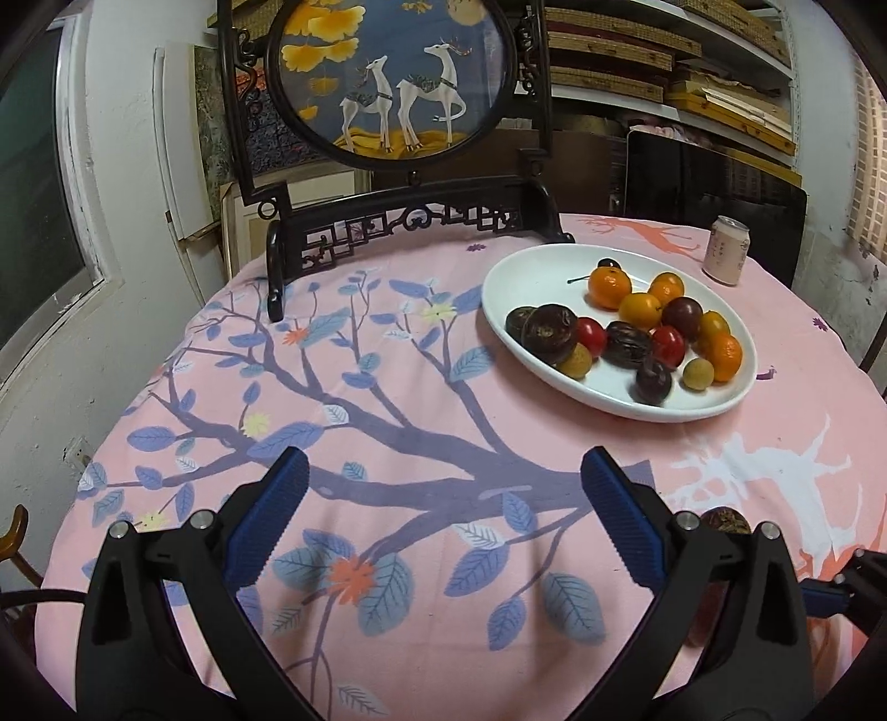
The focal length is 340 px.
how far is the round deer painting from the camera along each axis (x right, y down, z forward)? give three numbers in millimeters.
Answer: (-61, -307, 294)
